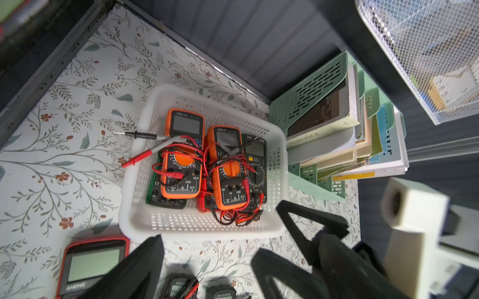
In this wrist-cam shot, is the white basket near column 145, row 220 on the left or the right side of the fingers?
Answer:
left
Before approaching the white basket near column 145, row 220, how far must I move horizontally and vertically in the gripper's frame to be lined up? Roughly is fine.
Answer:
0.16 m left and 0.15 m down
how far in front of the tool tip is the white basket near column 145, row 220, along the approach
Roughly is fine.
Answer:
0.15 m
